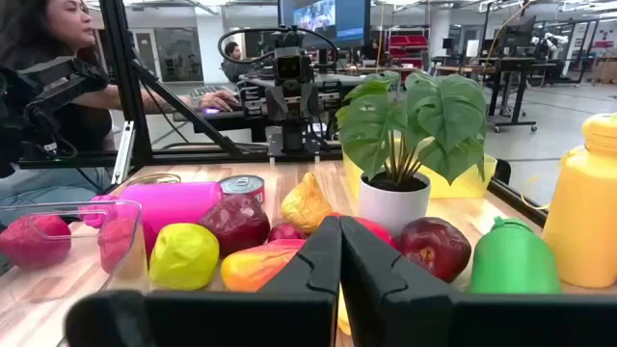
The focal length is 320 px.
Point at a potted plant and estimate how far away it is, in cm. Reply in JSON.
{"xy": [416, 130], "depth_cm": 30.9}
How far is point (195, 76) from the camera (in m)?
5.029
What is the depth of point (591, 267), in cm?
33.8
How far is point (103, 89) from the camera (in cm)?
91.3
